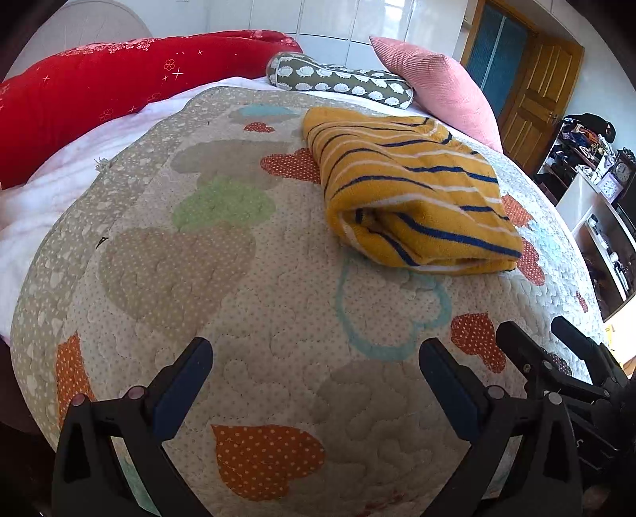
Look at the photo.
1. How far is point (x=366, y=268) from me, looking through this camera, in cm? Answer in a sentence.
The camera is separated from point (x=366, y=268) by 18.1cm.
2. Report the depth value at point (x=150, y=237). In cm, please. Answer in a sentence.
The estimated depth of point (x=150, y=237) from the camera is 16.4cm.
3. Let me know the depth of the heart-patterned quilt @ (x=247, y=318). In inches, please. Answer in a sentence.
The heart-patterned quilt @ (x=247, y=318) is at a depth of 5.4in.
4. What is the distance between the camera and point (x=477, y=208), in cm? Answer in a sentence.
Seen from the camera, point (x=477, y=208) lies at a depth of 16.7cm.
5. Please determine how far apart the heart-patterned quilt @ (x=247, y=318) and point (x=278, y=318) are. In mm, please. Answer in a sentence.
Point (x=278, y=318) lies at a distance from the heart-patterned quilt @ (x=247, y=318) of about 18mm.
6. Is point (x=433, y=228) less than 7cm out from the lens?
No.
